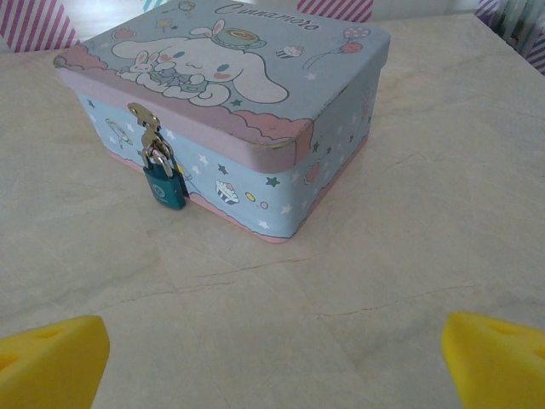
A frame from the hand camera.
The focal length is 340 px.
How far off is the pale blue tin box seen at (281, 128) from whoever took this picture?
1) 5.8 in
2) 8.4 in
1
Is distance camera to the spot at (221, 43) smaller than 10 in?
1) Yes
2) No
1
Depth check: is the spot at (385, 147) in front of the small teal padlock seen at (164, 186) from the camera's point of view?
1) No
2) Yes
1
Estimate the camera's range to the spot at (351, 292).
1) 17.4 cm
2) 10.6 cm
1
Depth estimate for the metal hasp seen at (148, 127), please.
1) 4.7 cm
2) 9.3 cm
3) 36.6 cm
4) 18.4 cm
4
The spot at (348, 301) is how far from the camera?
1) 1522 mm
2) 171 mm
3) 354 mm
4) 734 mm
2
